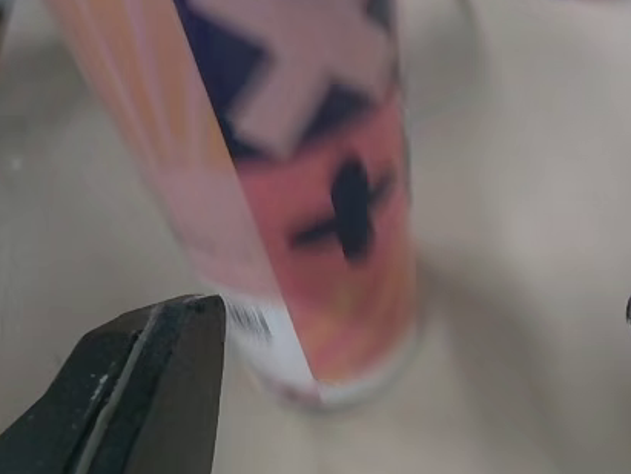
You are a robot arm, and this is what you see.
What depth would a depth sensor at the camera report for the spot at pixel (564, 398)? Tell me briefly. Answer: Depth: 6.3 in.
How far is the spot at pixel (284, 272) from the spot at pixel (398, 229)? Tell me briefly. Answer: Somewhere around 1.3 in.
Estimate the distance between the camera and the spot at pixel (157, 178). Tell me briefly. Answer: It's roughly 4.8 in from the lens.
